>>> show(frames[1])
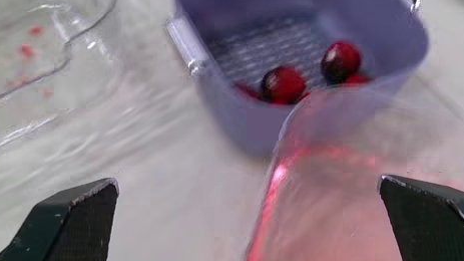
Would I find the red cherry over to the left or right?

Right

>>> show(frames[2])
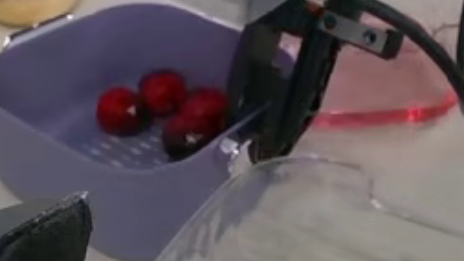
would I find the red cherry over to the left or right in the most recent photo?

Left

